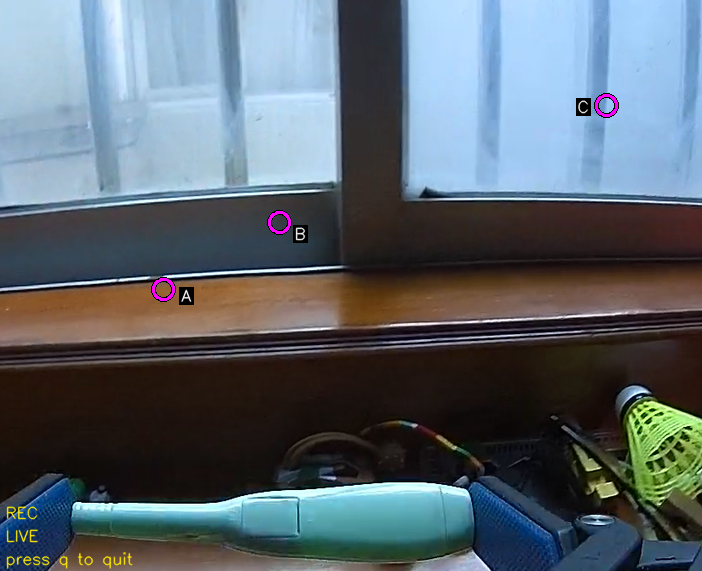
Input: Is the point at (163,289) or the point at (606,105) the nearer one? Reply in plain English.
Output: Should be the point at (163,289).
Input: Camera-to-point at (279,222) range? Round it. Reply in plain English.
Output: The depth is 0.46 m.
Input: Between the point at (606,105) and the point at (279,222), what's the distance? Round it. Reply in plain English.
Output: Best guess: 0.36 m.
